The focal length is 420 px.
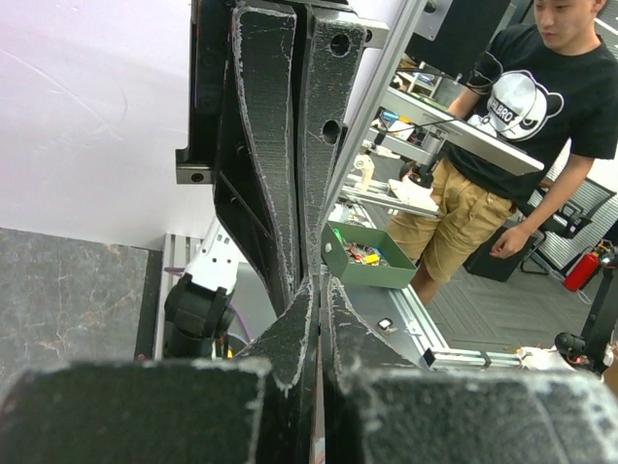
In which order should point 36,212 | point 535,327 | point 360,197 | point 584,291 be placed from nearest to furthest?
1. point 36,212
2. point 360,197
3. point 535,327
4. point 584,291

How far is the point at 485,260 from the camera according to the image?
3.136 meters

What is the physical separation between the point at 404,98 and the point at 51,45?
0.655m

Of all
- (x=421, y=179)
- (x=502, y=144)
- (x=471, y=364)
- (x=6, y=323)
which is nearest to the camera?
(x=6, y=323)

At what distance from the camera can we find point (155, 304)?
2.300 feet

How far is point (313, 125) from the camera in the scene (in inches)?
6.51

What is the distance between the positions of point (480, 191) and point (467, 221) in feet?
0.375

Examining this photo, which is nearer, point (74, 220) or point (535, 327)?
point (74, 220)

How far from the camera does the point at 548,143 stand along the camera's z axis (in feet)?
4.037

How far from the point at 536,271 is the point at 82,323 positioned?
12.815ft

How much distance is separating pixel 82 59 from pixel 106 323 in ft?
1.335

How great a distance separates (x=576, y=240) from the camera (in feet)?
12.386

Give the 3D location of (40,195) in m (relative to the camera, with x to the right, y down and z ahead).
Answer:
(-0.473, -0.065, 0.755)

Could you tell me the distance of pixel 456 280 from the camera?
2.970 meters

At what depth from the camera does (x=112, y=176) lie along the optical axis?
2.521 ft

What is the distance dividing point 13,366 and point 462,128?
2.893ft

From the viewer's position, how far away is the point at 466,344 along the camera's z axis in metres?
2.322

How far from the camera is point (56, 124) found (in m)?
0.702

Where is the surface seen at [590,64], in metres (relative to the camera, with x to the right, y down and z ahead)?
(0.782, -0.465, 1.123)

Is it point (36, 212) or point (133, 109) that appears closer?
point (133, 109)

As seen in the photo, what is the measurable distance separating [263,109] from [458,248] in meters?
1.488

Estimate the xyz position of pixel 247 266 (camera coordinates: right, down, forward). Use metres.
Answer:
(-0.127, 0.071, 0.882)

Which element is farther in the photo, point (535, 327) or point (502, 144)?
point (535, 327)
